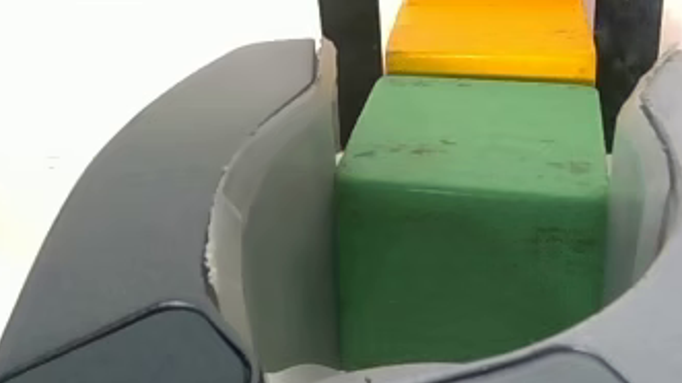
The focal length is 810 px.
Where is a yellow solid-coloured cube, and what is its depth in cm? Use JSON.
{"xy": [474, 36], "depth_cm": 16.3}
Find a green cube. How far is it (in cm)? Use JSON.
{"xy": [466, 241], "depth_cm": 11.7}
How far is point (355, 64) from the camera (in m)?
0.248
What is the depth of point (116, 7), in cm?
25.3
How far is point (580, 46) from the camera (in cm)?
15.5
